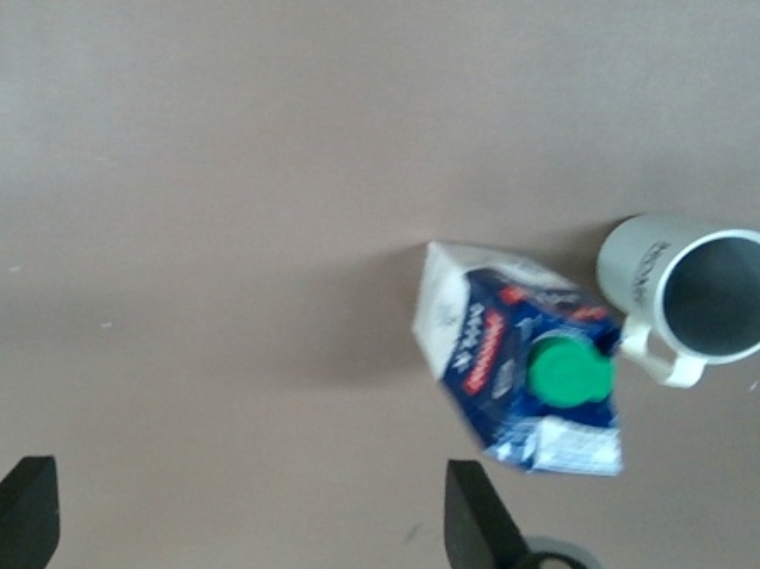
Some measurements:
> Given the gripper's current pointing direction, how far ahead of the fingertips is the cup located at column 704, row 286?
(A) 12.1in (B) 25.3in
A
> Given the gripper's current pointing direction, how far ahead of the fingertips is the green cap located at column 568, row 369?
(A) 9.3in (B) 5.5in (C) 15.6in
B
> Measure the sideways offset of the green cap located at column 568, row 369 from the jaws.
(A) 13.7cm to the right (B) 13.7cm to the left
A
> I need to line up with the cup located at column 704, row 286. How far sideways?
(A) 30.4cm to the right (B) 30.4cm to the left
A
